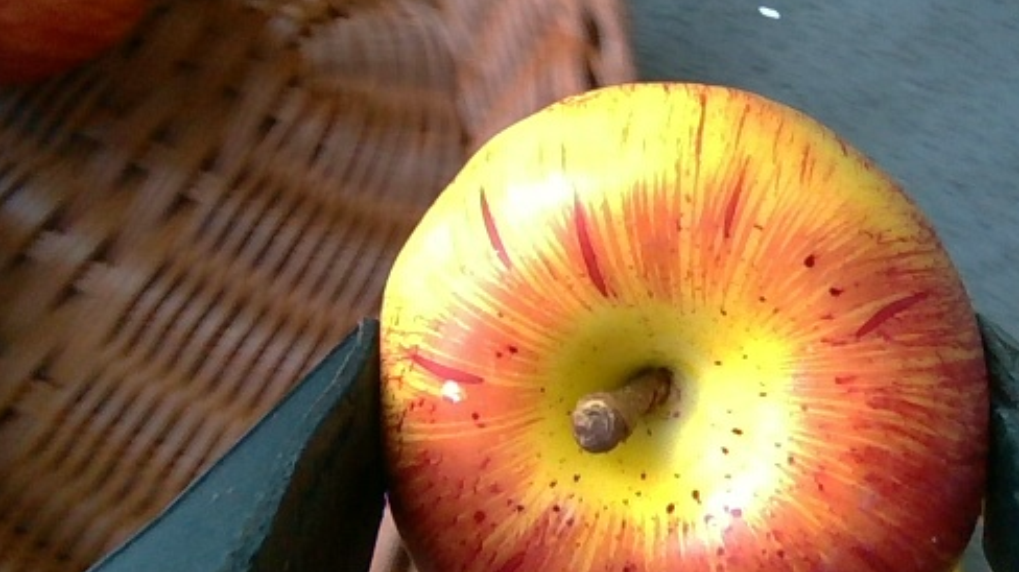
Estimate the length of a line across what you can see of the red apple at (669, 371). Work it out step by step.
True size: about 6.2 cm
Edges: (383, 371), (984, 371)
Size in the image = 984 - 383 = 601 px
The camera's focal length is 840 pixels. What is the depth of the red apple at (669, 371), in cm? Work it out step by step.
Depth = focal length * true size / size in the image = 840 * 6.2 / 601 = 8.7 cm
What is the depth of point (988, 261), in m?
0.28
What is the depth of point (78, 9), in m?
0.19
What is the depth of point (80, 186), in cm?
21.6
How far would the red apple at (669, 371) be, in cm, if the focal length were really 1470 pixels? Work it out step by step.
Depth = focal length * true size / size in the image = 1470 * 6.2 / 601 = 15.2 cm
